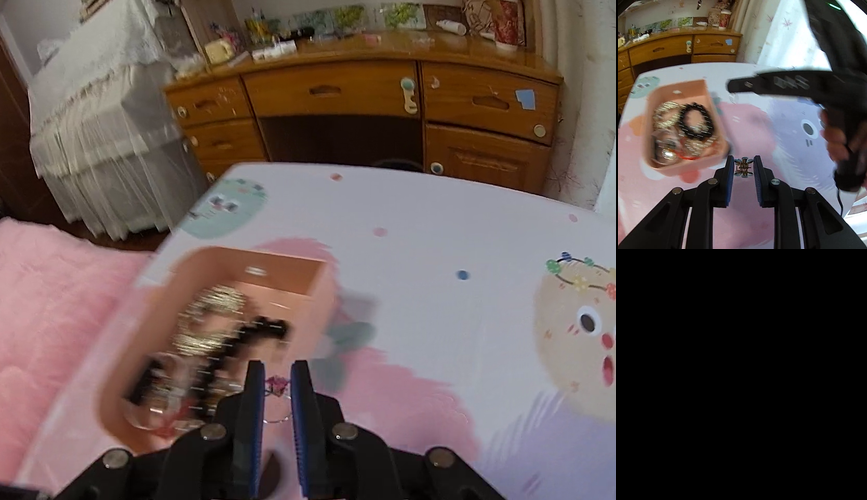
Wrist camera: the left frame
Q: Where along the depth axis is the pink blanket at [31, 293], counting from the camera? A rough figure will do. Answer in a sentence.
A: Along the camera's viewing axis, the pink blanket at [31, 293] is 608 mm out.
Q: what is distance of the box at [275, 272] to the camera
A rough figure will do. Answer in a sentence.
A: Along the camera's viewing axis, the box at [275, 272] is 257 mm out.
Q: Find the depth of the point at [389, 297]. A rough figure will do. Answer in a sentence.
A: The estimated depth of the point at [389, 297] from the camera is 250 mm.
